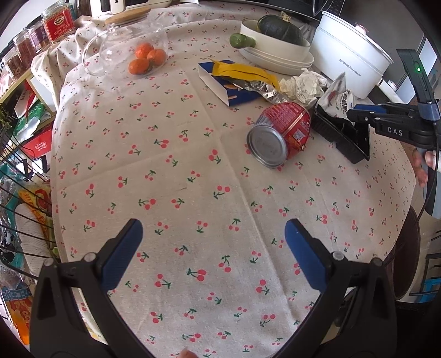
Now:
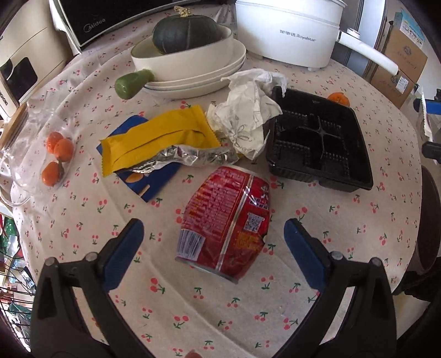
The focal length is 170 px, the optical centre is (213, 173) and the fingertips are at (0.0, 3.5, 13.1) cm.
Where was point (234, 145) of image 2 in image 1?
[297, 97]
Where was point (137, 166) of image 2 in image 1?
[237, 80]
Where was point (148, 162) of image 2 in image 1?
[244, 83]
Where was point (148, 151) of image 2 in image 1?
[247, 76]
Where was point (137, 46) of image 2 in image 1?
[246, 22]
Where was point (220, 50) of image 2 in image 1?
[298, 52]
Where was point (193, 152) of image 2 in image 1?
[272, 91]
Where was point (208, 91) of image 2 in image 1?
[282, 71]
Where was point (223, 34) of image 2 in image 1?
[303, 43]
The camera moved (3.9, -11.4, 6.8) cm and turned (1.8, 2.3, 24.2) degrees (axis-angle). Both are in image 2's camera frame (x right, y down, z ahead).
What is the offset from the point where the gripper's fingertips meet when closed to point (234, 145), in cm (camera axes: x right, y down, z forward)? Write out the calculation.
Match in image 1: (297, 97)
Lens distortion: too large to triangulate
Depth ≈ 14.2 cm
Right of the camera = (x - centre x) × depth / focal length = (234 - 213) × 14.2 / 170 = 1.8 cm
Down from the camera = (y - centre y) × depth / focal length = (145 - 173) × 14.2 / 170 = -2.3 cm
From the fingertips = (right, down, depth) - fingertips = (1.8, -2.3, 14.2) - (0.0, 3.5, 13.1) = (1.8, -5.8, 1.1) cm
Would closing now pinch that exact spot? no
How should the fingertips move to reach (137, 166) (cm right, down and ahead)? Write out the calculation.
Match in image 1: (237, 80)
Lens distortion: too large to triangulate
Depth ≈ 14.6 cm
Right of the camera ≈ -7.0 cm
Down from the camera ≈ -0.6 cm
From the fingertips = (right, down, depth) - fingertips = (-7.0, -0.6, 14.6) - (0.0, 3.5, 13.1) = (-7.0, -4.1, 1.5) cm
Would closing now pinch that exact spot? no
